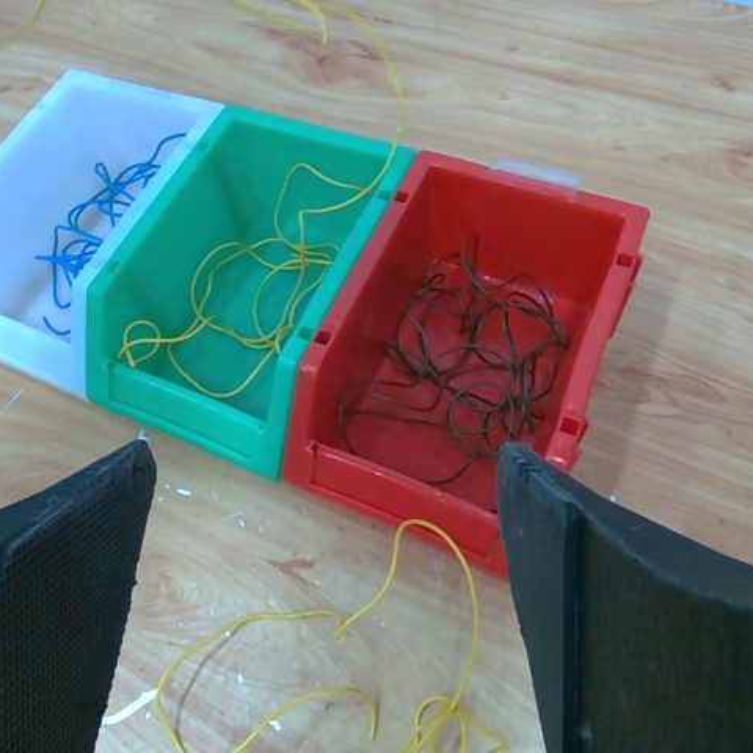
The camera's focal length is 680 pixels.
Find: distance between gripper tips and the bins at (181,411). A rough figure will do.
209 millimeters
